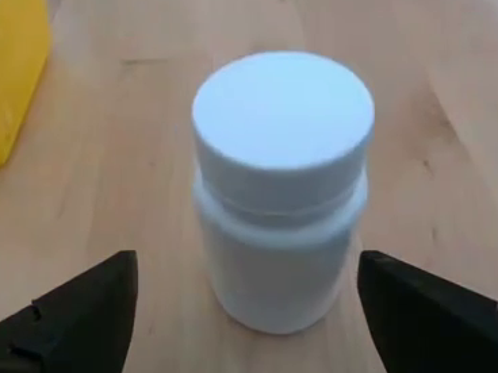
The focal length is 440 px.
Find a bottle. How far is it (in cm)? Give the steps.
Pixel: (284, 103)
Opposite edges: (194, 192), (367, 192)
Size in pixels = 367 - 194 = 173 px
Physical size ≈ 3.8 cm
Depth = focal length × physical size / size in pixels = 440 × 3.8 / 173 = 9.7 cm
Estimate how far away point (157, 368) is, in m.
0.13
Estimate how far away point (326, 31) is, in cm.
22.6
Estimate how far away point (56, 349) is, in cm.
6.3
